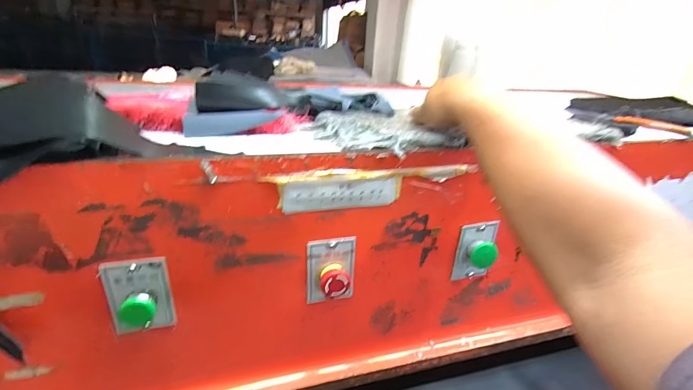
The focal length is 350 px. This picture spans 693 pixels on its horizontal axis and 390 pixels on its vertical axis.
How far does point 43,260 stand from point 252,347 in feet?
0.84

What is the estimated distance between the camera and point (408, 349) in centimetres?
55.5

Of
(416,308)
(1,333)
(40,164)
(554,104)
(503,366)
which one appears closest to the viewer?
(40,164)

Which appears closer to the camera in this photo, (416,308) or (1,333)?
(1,333)

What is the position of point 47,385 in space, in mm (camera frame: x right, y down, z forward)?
(-340, 217, 399)

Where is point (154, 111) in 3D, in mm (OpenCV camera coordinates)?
(-231, -101, 421)

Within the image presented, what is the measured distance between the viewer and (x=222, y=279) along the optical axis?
0.41 metres

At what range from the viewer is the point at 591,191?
239 mm

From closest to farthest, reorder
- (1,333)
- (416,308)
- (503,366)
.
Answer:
(1,333) < (416,308) < (503,366)

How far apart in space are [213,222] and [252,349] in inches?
8.11

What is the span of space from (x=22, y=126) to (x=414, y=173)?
0.39 meters

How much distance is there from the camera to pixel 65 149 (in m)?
0.29

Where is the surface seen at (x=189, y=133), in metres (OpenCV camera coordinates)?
(-0.188, -0.073, 0.418)

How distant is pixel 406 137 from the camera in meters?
0.41

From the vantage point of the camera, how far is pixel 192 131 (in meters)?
0.42

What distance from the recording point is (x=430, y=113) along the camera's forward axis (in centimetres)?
42.3

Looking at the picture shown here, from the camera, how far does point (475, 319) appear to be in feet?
1.84

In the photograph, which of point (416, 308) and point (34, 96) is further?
point (416, 308)

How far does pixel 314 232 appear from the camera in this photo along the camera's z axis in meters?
0.41

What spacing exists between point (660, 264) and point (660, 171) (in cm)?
47.3

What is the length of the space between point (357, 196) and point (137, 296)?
0.855 ft

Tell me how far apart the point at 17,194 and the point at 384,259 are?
385 millimetres

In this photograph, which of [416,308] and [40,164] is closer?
[40,164]
